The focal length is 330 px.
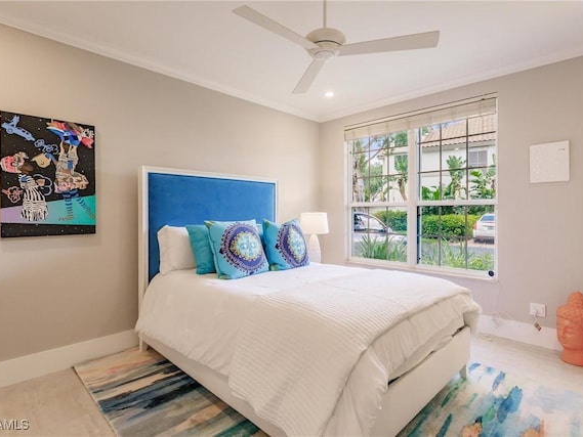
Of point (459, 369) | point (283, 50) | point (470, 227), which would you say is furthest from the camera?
point (470, 227)

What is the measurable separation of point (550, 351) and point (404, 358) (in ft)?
7.05

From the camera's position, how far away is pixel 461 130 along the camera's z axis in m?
3.54

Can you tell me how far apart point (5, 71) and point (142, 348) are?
2345 millimetres

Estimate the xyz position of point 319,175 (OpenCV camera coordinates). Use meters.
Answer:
(0.40, -0.62, 4.77)

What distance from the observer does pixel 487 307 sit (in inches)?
131

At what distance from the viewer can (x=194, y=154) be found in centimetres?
334

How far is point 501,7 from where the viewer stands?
2.23 meters

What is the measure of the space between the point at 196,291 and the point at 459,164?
2.98 metres

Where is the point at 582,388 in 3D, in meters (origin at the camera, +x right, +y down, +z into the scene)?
(1.96, 1.14, 2.26)

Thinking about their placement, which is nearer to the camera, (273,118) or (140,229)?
(140,229)

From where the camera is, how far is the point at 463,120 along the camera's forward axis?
3525 mm

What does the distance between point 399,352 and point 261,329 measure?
0.68 metres

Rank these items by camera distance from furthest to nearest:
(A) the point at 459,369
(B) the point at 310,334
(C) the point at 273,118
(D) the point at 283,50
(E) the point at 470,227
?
1. (C) the point at 273,118
2. (E) the point at 470,227
3. (D) the point at 283,50
4. (A) the point at 459,369
5. (B) the point at 310,334

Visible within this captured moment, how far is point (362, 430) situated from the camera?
1310 millimetres

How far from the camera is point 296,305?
1.71 meters

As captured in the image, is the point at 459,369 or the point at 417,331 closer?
the point at 417,331

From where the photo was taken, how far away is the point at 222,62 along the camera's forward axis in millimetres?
3007

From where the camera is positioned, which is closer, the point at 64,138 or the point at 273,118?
the point at 64,138

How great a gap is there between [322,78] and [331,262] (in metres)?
2.41

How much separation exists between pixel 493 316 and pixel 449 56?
2.48 m

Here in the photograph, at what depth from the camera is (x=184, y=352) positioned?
2.15 metres

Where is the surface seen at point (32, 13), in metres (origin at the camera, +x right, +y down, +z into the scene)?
(-1.80, -1.42, 2.25)
